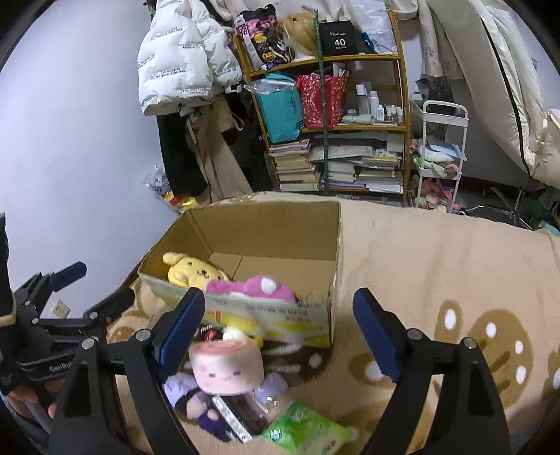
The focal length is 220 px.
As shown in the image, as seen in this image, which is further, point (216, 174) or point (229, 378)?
point (216, 174)

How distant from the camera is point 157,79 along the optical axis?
20.65 inches

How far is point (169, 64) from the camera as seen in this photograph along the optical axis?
51.9cm

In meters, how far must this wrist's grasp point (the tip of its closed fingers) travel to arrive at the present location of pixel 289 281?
0.193

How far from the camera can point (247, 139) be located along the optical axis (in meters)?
1.091

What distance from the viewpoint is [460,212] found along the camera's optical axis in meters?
0.803

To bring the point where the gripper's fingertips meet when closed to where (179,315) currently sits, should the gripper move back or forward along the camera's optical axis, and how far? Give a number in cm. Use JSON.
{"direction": "back", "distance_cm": 4.6}

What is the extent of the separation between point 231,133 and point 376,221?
914mm

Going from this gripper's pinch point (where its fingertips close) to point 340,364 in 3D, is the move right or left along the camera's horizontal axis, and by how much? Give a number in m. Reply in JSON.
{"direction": "right", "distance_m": 0.071}

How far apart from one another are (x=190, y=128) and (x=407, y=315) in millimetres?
1043

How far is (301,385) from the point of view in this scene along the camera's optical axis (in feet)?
0.667

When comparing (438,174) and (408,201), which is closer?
(438,174)

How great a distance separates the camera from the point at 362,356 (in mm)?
213

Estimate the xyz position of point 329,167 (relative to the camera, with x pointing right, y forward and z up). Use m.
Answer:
(0.248, 1.002, 0.318)

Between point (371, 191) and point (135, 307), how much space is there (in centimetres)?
106.9

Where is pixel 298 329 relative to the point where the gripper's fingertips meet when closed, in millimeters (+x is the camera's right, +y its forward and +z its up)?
(18, 71, -61)

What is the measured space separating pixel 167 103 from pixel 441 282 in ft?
3.024

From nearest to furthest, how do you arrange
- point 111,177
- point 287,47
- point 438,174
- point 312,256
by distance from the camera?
point 312,256 → point 438,174 → point 287,47 → point 111,177

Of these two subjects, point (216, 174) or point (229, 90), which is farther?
point (216, 174)

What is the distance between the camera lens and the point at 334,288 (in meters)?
0.178

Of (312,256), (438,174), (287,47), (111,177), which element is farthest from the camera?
(111,177)

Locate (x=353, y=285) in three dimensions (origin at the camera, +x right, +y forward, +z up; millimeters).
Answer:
(107, 290, -75)

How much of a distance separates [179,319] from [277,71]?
39.77 inches

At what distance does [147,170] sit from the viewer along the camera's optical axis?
102.3 cm

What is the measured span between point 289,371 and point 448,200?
107.1cm

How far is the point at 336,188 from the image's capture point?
1.033 m

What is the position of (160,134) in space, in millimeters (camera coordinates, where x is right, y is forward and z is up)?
(-574, 856, 472)
